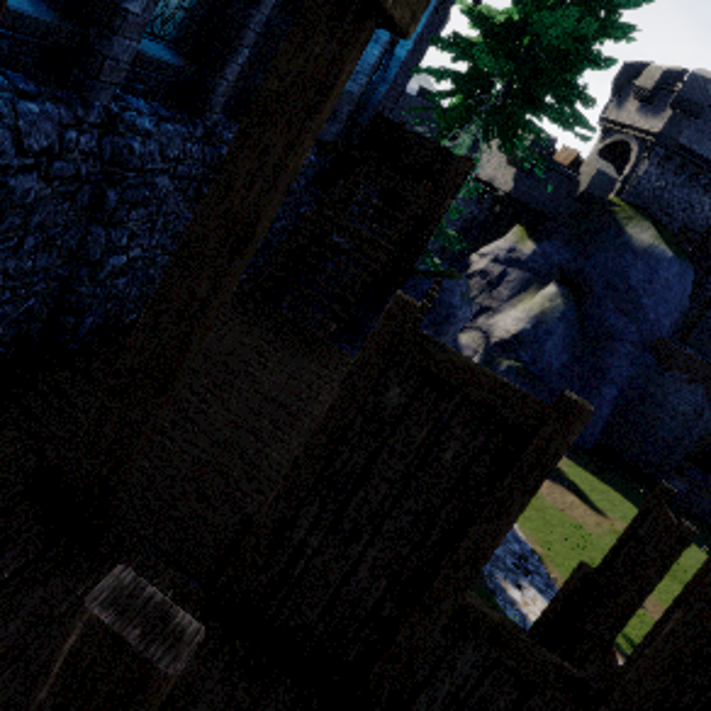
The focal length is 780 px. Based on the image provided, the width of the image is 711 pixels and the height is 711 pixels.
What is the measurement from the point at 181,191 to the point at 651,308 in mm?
33047

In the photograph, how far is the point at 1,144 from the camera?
588 centimetres

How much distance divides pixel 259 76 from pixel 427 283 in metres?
10.5

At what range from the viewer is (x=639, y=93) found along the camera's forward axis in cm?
4194

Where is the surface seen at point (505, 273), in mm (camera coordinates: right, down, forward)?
(6912, -4239, 39543)

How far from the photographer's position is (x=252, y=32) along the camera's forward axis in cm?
976

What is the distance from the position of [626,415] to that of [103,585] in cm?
4147

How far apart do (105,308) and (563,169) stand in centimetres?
3488

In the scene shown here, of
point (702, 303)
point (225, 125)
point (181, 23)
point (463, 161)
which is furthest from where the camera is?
point (702, 303)

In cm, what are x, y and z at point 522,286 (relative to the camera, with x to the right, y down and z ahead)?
(760, -362, 3923)

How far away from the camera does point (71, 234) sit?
26.2ft

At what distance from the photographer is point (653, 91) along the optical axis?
4111cm

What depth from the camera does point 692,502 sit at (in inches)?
1549

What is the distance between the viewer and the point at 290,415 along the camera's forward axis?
35.7 feet

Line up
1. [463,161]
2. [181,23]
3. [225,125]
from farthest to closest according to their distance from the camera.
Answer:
[463,161] → [225,125] → [181,23]

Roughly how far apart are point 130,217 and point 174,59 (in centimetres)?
201

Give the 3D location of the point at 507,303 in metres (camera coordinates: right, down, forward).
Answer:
(6.88, -2.79, 39.05)

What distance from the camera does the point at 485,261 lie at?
4005 cm

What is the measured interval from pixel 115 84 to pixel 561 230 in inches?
1388

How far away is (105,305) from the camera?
9.50 metres

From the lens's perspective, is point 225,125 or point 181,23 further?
point 225,125
